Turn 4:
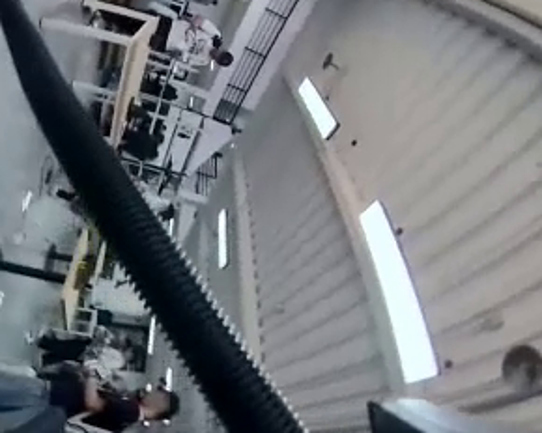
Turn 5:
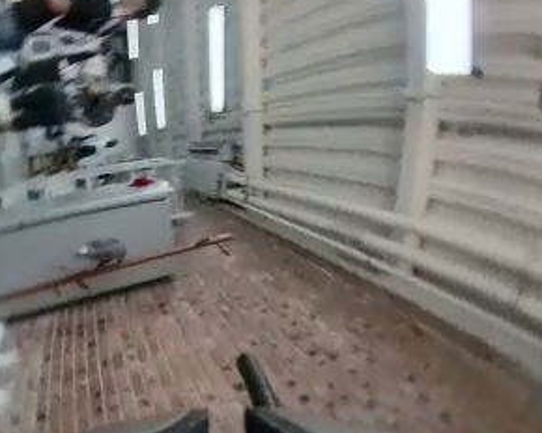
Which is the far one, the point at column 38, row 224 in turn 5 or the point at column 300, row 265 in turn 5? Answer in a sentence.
The point at column 300, row 265 in turn 5 lies farther out.
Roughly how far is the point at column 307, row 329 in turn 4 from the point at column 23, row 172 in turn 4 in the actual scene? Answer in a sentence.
They're about 3.00 m apart.
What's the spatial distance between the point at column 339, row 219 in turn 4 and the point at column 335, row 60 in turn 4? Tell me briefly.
Somewhere around 2.18 m.
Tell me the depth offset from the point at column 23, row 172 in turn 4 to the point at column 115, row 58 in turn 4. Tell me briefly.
1.73 m.
